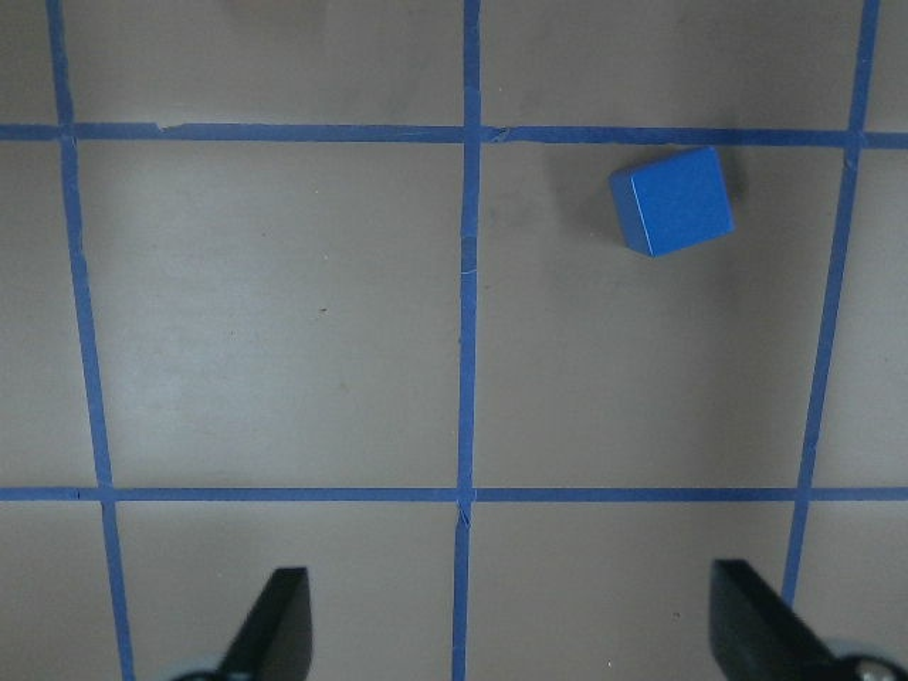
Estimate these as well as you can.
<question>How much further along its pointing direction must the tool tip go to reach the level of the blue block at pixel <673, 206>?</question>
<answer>Looks like 21.9 centimetres.</answer>
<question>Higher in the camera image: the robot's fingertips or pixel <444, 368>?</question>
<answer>Pixel <444, 368> is higher in the camera image.</answer>
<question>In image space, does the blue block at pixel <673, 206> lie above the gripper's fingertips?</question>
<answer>Yes.</answer>
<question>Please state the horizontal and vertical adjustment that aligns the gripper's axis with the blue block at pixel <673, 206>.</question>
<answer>Shift 10.7 centimetres right and 10.9 centimetres up.</answer>
